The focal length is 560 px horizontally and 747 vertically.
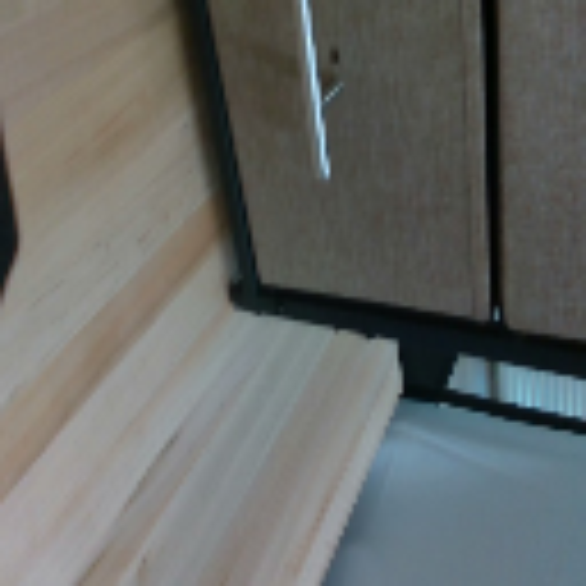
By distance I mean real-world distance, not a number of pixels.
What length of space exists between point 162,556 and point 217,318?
0.513 ft

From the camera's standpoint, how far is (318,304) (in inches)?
18.42

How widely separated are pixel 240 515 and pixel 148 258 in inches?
8.61

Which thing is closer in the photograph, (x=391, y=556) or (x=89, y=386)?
(x=89, y=386)

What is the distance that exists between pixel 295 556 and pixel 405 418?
304 millimetres

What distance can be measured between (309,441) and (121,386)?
0.276 meters

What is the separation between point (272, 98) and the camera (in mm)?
425

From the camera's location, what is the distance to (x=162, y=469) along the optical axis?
1.524 ft

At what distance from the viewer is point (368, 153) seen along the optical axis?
38.4 cm

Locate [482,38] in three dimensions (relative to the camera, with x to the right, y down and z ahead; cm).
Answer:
(10.7, -10.7, 32.3)

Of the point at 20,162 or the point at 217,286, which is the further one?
the point at 217,286

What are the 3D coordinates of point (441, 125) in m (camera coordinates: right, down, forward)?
(0.091, -0.076, 0.349)

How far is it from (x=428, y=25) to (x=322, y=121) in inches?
3.50

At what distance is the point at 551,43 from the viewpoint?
302mm

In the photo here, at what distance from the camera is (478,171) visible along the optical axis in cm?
35.0

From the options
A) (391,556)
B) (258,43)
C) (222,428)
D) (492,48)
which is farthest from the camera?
(391,556)

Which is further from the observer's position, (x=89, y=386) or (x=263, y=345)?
(x=263, y=345)

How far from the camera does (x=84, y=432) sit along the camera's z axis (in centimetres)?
40.2

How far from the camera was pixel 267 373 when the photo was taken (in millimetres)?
579

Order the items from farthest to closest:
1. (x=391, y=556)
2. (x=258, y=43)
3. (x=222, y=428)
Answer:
(x=391, y=556) > (x=222, y=428) > (x=258, y=43)

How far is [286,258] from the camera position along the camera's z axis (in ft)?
1.539

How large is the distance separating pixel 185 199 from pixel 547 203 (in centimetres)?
27.8

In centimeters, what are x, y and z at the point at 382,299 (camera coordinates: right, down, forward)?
(6.7, 0.5, 42.7)
